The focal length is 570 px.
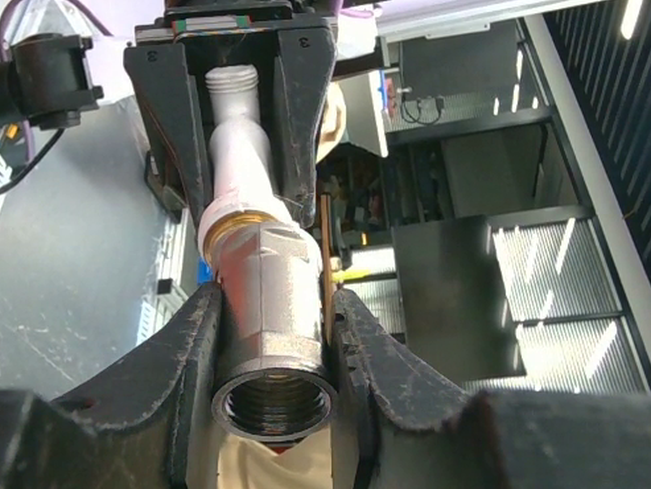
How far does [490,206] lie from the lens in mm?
4398

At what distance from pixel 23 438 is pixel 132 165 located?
37.47 inches

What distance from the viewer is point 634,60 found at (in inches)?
152.69

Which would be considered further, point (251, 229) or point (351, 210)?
point (351, 210)

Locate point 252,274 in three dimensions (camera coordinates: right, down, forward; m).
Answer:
(-0.017, 0.007, 0.128)

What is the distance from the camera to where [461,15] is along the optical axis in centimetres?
86.8

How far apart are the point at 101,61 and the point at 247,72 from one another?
1.256ft

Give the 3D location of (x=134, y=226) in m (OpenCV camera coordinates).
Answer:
(-0.312, -0.029, 0.905)

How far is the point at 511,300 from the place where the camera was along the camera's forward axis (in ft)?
13.707

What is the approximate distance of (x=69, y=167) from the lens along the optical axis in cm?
74.1

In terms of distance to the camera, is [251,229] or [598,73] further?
[598,73]

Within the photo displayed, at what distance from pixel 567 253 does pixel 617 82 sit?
125.2 cm

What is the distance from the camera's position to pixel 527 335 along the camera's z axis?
13.298 feet

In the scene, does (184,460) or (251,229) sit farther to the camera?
(251,229)

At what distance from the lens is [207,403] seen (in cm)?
9.9

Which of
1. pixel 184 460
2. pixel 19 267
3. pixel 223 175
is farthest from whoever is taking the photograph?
pixel 19 267

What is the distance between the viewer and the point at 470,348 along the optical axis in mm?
3926

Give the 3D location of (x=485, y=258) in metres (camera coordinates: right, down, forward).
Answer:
(1.126, 0.095, 4.163)

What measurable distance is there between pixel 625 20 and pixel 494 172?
131.5 centimetres

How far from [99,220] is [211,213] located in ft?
2.288

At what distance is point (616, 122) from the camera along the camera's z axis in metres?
4.215

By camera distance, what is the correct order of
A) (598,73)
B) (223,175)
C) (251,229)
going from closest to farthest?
1. (251,229)
2. (223,175)
3. (598,73)

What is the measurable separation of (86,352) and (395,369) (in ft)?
2.372
